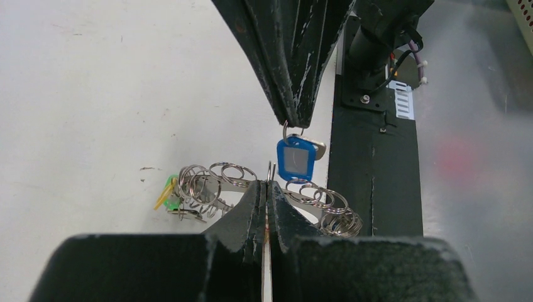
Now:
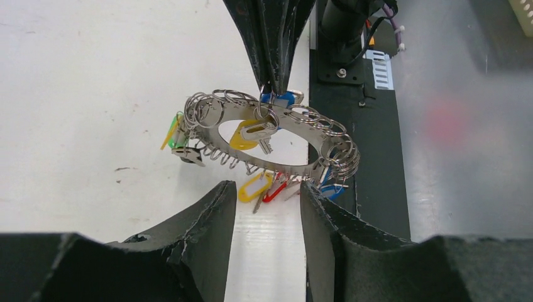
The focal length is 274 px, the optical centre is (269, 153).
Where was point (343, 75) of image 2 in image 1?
[366, 101]
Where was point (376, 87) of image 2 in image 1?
[398, 115]
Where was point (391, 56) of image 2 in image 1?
[413, 88]
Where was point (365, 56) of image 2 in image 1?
[388, 85]
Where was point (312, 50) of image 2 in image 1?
[337, 75]
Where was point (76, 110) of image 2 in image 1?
[110, 108]
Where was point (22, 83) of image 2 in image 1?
[64, 79]
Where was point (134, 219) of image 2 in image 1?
[153, 219]
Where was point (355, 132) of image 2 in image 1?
[375, 156]
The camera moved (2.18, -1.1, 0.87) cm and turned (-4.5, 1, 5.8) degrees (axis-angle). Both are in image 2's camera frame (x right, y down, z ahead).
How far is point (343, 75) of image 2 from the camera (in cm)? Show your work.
Same point in image 1: (366, 101)
Lens distortion: small
Corrected for the turn = (366, 101) rotated by (4.5, -1, -5.8) degrees = (356, 69)
Disparity in x = 356 - 343 = 13 px
Pixels from centre = 356 - 269 = 87 px
Depth = (focal length * move right - pixels from centre * move ahead) / disparity = (274 * 2.18 - 87 * 0.87) / 13 = (597.32 - 75.69) / 13 = 521.63 / 13 = 40.1 cm
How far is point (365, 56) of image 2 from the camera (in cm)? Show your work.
Same point in image 1: (388, 85)
Lens distortion: small
Corrected for the turn = (388, 85) rotated by (4.5, -1, -5.8) degrees = (377, 50)
Disparity in x = 377 - 365 = 12 px
Pixels from centre = 377 - 269 = 108 px
Depth = (focal length * move right - pixels from centre * move ahead) / disparity = (274 * 2.18 - 108 * 0.87) / 12 = (597.32 - 93.96) / 12 = 503.36 / 12 = 41.9 cm
